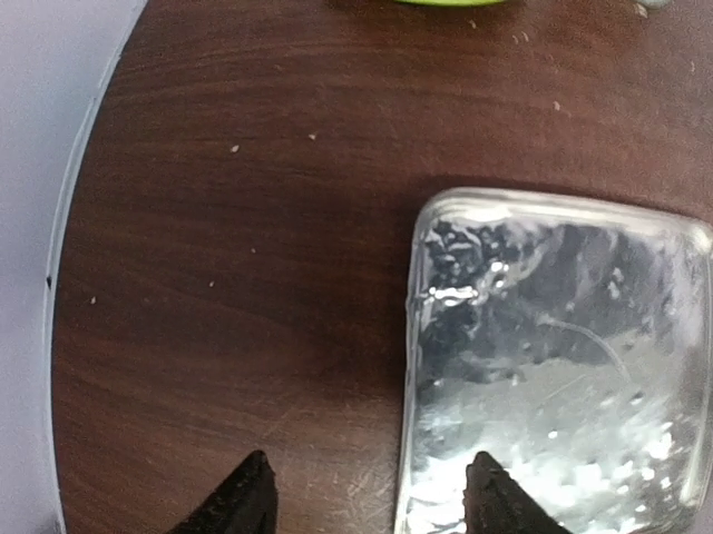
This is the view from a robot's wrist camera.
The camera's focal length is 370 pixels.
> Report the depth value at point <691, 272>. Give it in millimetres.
approximately 158mm
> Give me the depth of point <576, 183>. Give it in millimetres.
approximately 165mm
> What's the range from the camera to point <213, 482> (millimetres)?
approximately 160mm
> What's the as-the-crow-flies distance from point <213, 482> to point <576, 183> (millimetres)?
approximately 239mm
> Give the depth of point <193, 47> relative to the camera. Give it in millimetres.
approximately 184mm
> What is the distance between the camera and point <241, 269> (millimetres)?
approximately 169mm
